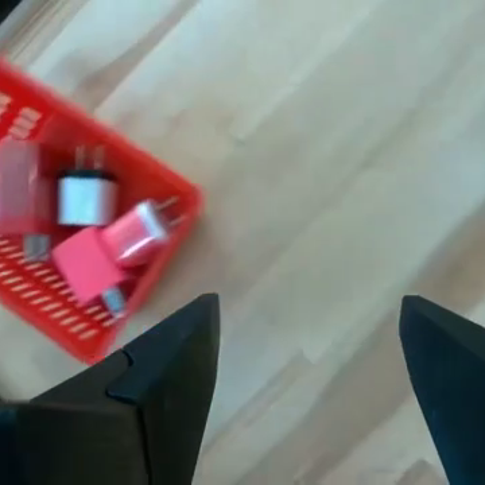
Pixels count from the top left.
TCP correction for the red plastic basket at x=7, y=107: Left by 17.2 centimetres, up by 4.5 centimetres.
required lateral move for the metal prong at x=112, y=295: Left.
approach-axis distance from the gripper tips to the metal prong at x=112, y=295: 13.3 centimetres.
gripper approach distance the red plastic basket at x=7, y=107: 18.2 centimetres.
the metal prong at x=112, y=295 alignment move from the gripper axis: Left by 10.3 centimetres, down by 5.9 centimetres.
